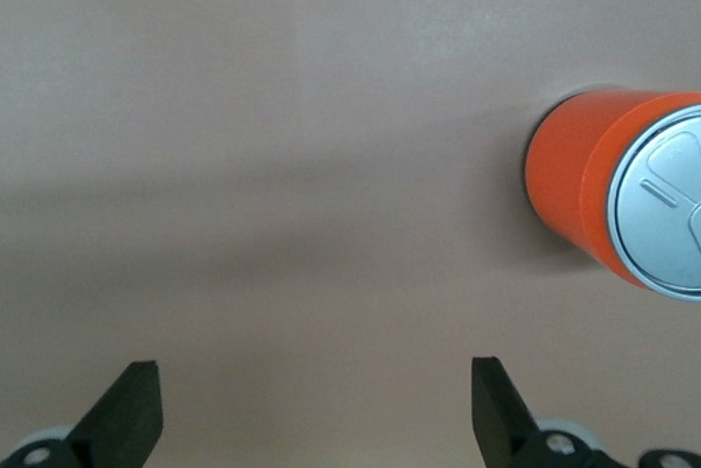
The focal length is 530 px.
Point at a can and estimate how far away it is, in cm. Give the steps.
Position in the image: (663, 184)
Opposite edges: (655, 92), (655, 289)
Size in pixels = 289 − 92 = 197 px
True size ≈ 16.5 cm
Distance = focal length × true size / size in pixels = 530 × 16.5 / 197 = 44.4 cm
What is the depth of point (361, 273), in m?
0.654
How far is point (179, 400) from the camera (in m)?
0.691
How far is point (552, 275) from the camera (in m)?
0.646
